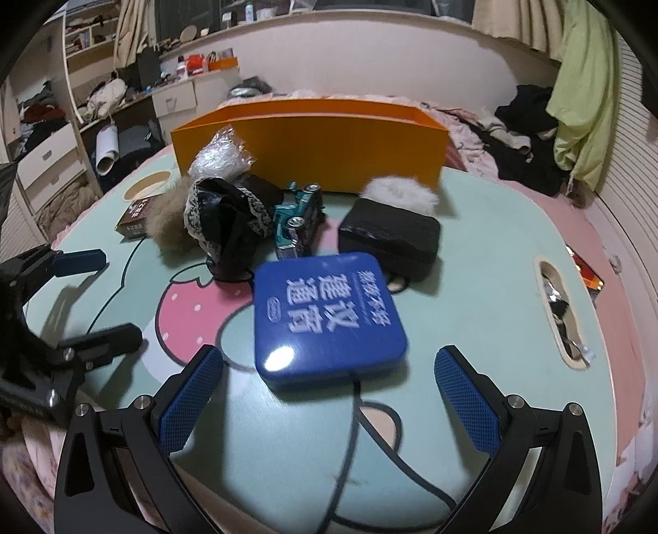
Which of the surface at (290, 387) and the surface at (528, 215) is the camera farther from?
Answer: the surface at (528, 215)
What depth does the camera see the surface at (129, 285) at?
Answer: around 14.2 cm
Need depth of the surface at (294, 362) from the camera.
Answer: around 9.1 cm
